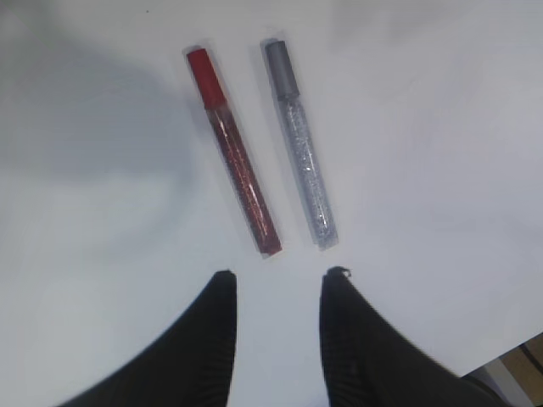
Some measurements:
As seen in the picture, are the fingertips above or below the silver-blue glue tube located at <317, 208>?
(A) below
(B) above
(A) below
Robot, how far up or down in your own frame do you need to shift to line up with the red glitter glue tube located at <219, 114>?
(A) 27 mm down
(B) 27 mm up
(B) 27 mm up
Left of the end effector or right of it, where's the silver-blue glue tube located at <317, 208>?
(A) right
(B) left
(A) right
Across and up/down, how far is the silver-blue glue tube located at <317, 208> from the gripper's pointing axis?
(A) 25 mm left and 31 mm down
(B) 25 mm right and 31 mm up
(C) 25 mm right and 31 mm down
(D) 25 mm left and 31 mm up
(C) 25 mm right and 31 mm down
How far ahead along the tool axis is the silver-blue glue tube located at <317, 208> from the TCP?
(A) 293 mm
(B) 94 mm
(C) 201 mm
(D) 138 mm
(D) 138 mm
